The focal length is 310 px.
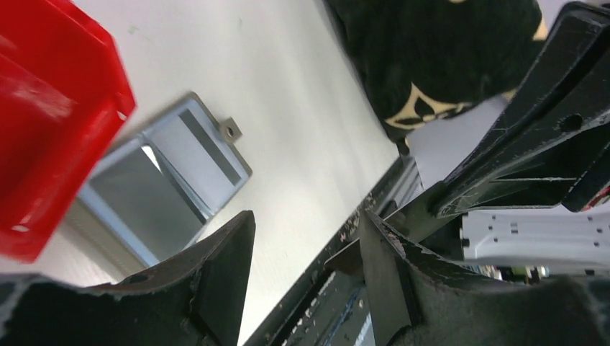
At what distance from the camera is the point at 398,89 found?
564 millimetres

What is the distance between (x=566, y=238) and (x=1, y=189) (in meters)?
0.570

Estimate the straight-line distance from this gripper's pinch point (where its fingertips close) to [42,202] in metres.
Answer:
0.145

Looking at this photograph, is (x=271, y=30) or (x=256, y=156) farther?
(x=271, y=30)

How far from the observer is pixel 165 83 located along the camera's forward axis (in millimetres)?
280

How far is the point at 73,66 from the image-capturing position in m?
0.188

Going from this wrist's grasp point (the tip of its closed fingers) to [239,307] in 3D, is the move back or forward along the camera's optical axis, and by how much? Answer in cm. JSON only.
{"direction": "back", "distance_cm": 3.5}

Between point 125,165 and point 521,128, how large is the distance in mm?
263

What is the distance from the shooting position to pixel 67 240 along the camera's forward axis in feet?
0.679

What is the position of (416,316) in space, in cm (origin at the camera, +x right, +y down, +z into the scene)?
(2.4, 3.2, 6.9)

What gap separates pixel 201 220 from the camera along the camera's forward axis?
27.7 centimetres

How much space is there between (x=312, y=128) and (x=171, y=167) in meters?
0.236

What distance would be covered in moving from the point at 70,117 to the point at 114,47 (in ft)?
0.226

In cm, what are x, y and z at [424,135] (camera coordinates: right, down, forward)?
(28.2, -9.5, 76.3)

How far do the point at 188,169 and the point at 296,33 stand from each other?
0.938 ft

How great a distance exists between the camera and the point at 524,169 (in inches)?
7.11

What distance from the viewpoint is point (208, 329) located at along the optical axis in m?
0.080

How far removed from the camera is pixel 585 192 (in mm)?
180

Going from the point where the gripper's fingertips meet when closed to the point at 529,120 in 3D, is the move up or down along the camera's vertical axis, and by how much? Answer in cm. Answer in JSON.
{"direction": "up", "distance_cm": 4.8}

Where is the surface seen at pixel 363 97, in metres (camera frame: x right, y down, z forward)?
(0.106, -0.150, 0.613)

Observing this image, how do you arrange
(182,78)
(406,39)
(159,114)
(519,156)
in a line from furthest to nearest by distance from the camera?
(406,39)
(182,78)
(159,114)
(519,156)

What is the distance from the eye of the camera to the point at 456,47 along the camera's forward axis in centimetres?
49.5

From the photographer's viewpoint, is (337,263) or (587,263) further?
(587,263)

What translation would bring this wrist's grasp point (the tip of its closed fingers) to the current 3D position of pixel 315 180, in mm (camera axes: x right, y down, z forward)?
(10, -9, 295)

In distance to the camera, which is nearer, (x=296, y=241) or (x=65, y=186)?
(x=65, y=186)

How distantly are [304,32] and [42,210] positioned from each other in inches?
16.27

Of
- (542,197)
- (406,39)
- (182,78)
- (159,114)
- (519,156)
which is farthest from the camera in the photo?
(406,39)
